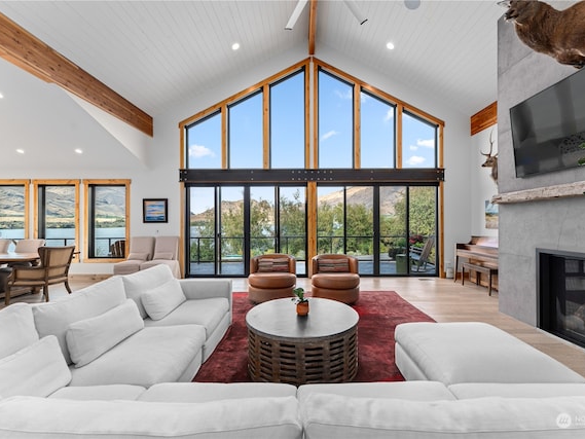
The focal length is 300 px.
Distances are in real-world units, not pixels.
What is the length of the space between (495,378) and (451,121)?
6.41 meters

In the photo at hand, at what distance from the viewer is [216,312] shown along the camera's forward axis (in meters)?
3.05

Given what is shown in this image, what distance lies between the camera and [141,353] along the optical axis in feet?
6.61

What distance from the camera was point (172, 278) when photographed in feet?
11.4

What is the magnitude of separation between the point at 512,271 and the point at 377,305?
1808 mm

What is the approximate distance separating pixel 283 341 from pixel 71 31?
4.68 m

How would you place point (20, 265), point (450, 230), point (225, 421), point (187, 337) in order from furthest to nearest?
point (450, 230) → point (20, 265) → point (187, 337) → point (225, 421)

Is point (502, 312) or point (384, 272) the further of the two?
point (384, 272)

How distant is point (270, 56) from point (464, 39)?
3883mm

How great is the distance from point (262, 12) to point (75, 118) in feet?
11.9

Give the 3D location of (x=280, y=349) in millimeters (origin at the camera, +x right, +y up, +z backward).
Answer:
(-91, -992, -2318)

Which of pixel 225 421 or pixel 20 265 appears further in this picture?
pixel 20 265

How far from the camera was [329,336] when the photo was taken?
2.30 m

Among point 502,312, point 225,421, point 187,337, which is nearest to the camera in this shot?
point 225,421

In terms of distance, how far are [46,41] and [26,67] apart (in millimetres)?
433

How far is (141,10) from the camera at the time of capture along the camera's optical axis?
13.5ft

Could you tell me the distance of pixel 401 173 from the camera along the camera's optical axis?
6664mm

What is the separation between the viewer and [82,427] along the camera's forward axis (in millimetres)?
850

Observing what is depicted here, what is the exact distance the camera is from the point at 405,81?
6606 mm

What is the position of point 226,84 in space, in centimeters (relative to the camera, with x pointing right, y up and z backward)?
(-148, 304, -688)

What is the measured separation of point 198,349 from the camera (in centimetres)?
244

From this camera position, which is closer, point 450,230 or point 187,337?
point 187,337

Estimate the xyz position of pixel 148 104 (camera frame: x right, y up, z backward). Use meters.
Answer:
(-2.97, 2.39, -6.37)
